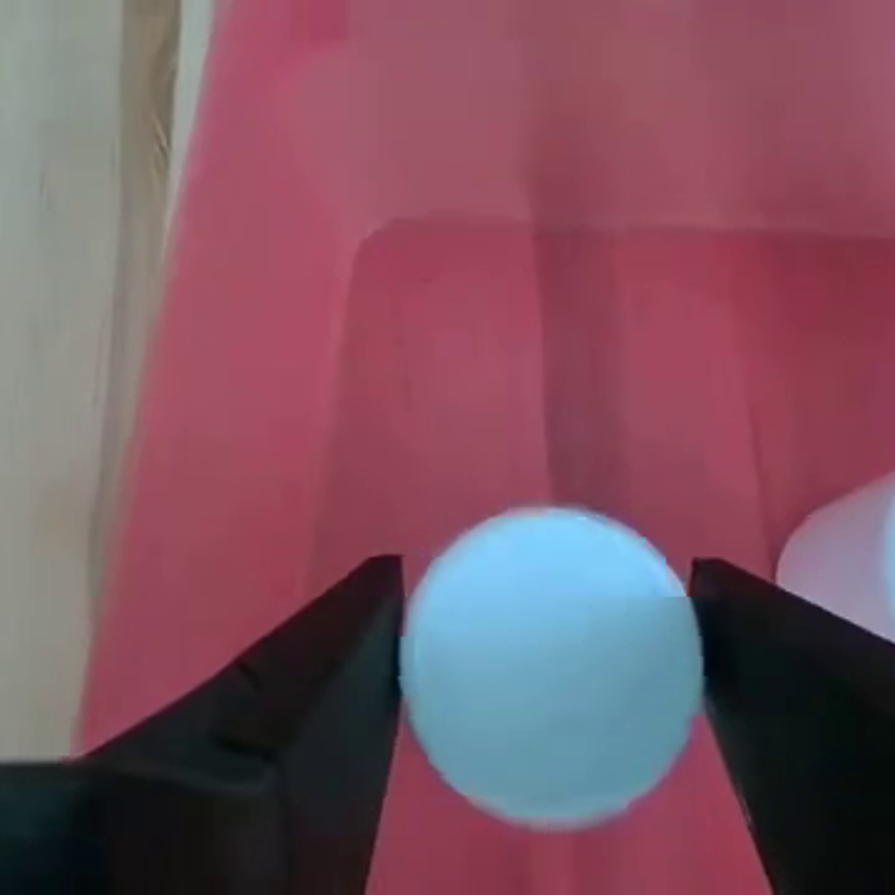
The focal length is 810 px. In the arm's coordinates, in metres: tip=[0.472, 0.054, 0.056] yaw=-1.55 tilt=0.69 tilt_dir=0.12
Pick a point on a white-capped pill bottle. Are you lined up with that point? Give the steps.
White-capped pill bottle: pixel (548, 657)
Where the gripper would land, going straight down: (563, 587)
Error right in the picture ≈ -0.002 m
Error up in the picture ≈ -0.010 m
Picture right, in the arm's axes = (cos(yaw), sin(yaw)) = (cos(-1.55), sin(-1.55)) = (0.021, -1.000)
Picture up, in the arm's axes = (-sin(yaw), cos(yaw)) = (1.000, 0.021)
Move = error right × picture right + error up × picture up = -0.002 × (0.021, -1.000) + (-0.010) × (1.000, 0.021) = (-0.010, 0.002) m
Target = tip + move = (0.472, 0.054) + (-0.010, 0.002) = (0.462, 0.056) m
Length of the move = √((-0.010)² + 0.002²) = 0.010 m
Lined up (within 0.02 m)? 0.010 < 0.02, so yes
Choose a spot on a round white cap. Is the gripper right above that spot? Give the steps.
Round white cap: pixel (421, 657)
Where the gripper would land, going straight down: (563, 587)
Error right in the picture ≈ -0.017 m
Error up in the picture ≈ -0.010 m
Picture right, in the arm's axes = (cos(yaw), sin(yaw)) = (cos(-1.55), sin(-1.55)) = (0.021, -1.000)
Picture up, in the arm's axes = (-sin(yaw), cos(yaw)) = (1.000, 0.021)
Move = error right × picture right + error up × picture up = -0.017 × (0.021, -1.000) + (-0.010) × (1.000, 0.021) = (-0.010, 0.017) m
Target = tip + move = (0.472, 0.054) + (-0.010, 0.017) = (0.462, 0.071) m
Length of the move = √((-0.010)² + 0.017²) = 0.01972 m
Lined up (within 0.02 m)? 0.01972 < 0.02, so yes
